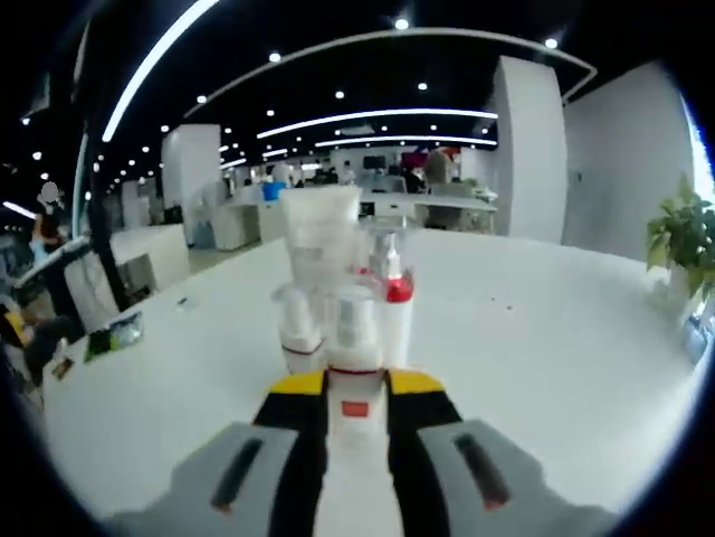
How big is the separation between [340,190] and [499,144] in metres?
2.96

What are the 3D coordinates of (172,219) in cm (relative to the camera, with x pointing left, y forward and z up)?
(347.2, 332.6, 86.6)

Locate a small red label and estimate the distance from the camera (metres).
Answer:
(354, 410), 0.113 metres

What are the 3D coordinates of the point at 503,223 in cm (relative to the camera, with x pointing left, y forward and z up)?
(-163.4, 221.8, 47.7)

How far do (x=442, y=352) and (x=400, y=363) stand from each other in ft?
0.39

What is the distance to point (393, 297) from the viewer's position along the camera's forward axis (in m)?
0.14

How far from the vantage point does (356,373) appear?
10.3cm

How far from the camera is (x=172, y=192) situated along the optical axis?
3269mm

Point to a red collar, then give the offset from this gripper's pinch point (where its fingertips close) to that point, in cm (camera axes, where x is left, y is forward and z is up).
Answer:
(398, 290), offset (-1.3, 1.0, 4.1)

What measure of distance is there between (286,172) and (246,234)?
6.418 feet

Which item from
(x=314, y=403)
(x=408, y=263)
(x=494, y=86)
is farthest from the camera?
(x=494, y=86)

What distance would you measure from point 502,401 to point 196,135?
5008mm

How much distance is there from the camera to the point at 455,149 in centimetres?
483.7

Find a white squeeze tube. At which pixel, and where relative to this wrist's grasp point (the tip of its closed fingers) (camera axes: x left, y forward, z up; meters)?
(323,241), offset (0.034, 0.028, 0.072)

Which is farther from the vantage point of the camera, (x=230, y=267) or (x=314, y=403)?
(x=230, y=267)

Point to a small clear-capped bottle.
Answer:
[299, 329]

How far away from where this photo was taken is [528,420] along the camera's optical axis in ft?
0.45

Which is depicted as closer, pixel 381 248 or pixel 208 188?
pixel 381 248

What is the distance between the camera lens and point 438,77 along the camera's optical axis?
2636 mm

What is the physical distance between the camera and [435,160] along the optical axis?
358.0 centimetres

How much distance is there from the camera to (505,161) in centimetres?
200.7
